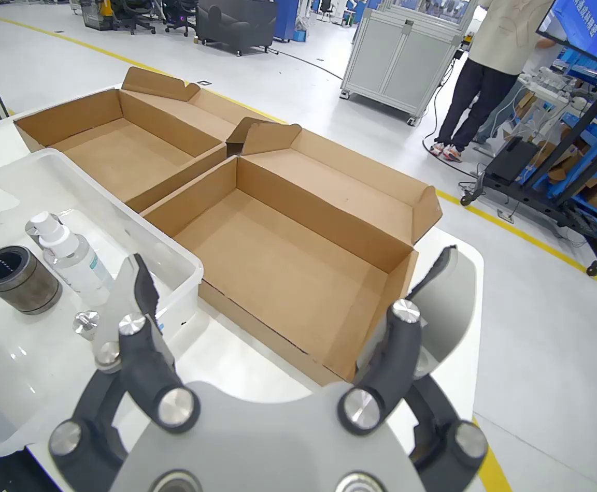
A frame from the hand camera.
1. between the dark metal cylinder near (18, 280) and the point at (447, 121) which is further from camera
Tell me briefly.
My answer is the point at (447, 121).
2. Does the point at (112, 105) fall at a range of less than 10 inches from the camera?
Nope
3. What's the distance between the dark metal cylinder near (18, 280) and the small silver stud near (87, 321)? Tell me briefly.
They're about 3.3 inches apart.
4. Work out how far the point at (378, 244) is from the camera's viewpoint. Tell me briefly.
About 15.2 inches.
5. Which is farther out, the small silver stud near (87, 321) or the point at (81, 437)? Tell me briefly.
The more distant is the small silver stud near (87, 321).
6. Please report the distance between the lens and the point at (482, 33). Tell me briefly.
Around 57.9 inches.
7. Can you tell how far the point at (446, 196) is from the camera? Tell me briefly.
About 64.8 inches.
